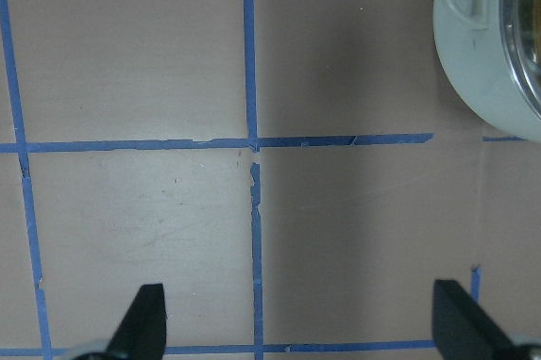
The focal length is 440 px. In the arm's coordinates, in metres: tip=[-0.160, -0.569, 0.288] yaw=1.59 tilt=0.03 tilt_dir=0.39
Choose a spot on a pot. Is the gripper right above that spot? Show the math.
Pot: at (485, 49)
Spot straight below the gripper: (272, 151)
Gap right in the picture ≈ 0.163 m
Gap up in the picture ≈ 0.093 m
Picture right, in the arm's axes = (cos(yaw), sin(yaw)) = (cos(1.59), sin(1.59)) = (-0.019, 1.000)
Picture up, in the arm's axes = (-sin(yaw), cos(yaw)) = (-1.000, -0.019)
Move = gap right × picture right + gap up × picture up = 0.163 × (-0.019, 1.000) + 0.093 × (-1.000, -0.019) = (-0.096, 0.161) m
Goal = tip + move = (-0.160, -0.569) + (-0.096, 0.161) = (-0.256, -0.408) m
Length of the move = √((-0.096)² + 0.161²) = 0.187 m
Lined up (within 0.02 m)? 0.187 ≥ 0.02, so no
